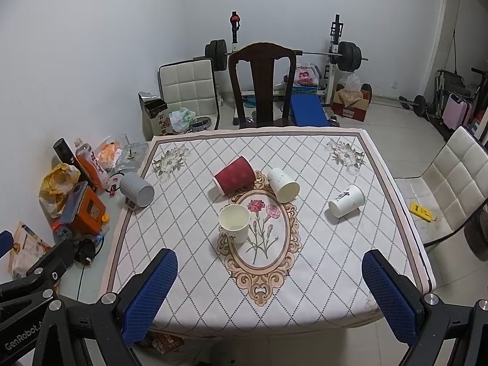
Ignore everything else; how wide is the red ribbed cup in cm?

roughly 11.0 cm

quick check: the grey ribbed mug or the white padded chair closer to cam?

The closer one is the grey ribbed mug.

